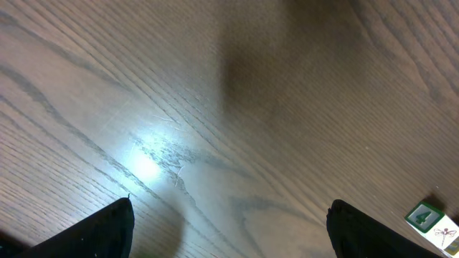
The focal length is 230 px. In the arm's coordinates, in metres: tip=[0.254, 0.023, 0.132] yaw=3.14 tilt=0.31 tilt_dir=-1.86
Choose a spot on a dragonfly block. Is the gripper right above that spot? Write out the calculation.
Dragonfly block: at (432, 224)
Spot straight below the gripper: (217, 140)
Offset right in the picture ≈ 0.222 m
Offset up in the picture ≈ -0.085 m
Picture right, in the arm's axes = (cos(yaw), sin(yaw)) = (cos(3.14), sin(3.14)) = (-1.000, 0.002)
Picture up, in the arm's axes = (-sin(yaw), cos(yaw)) = (-0.002, -1.000)
Move = offset right × picture right + offset up × picture up = 0.222 × (-1.000, 0.002) + (-0.085) × (-0.002, -1.000) = (-0.222, 0.085) m
Target = tip + move = (0.254, 0.023) + (-0.222, 0.085) = (0.032, 0.108) m
Distance to move = √((-0.222)² + 0.085²) = 0.238 m
Lined up (within 0.02 m)? 0.238 ≥ 0.02, so no
